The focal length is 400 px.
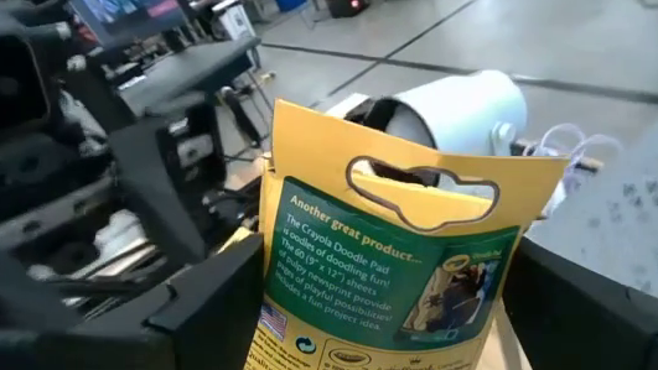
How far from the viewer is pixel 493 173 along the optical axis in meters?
0.083

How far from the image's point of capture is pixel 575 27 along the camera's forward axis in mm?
2542

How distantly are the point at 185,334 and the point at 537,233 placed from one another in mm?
221

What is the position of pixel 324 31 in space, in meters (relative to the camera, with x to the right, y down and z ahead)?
(-0.055, -1.855, 4.849)

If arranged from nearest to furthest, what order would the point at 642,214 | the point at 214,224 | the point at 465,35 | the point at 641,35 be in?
1. the point at 642,214
2. the point at 214,224
3. the point at 641,35
4. the point at 465,35

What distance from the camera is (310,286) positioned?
95 mm

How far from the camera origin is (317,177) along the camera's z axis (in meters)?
0.090

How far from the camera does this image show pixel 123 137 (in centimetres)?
18.1

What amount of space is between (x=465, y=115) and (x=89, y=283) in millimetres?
554

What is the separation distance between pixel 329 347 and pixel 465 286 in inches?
1.42

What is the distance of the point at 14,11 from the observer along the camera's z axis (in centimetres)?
16.9

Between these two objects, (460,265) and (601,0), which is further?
(601,0)

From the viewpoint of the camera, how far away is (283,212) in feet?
0.309

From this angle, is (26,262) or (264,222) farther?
(26,262)

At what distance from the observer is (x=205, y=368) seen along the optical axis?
2.79 inches

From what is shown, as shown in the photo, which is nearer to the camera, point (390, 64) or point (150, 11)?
point (150, 11)

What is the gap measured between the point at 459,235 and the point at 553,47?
9.495 feet

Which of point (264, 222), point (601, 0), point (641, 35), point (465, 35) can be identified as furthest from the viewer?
point (465, 35)

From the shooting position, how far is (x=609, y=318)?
0.211 feet

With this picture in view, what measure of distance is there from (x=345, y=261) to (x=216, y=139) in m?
0.165

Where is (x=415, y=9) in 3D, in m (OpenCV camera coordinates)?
(0.904, -1.827, 4.128)

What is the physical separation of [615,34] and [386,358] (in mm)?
2909

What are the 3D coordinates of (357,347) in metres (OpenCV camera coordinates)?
(0.007, 0.039, 0.097)
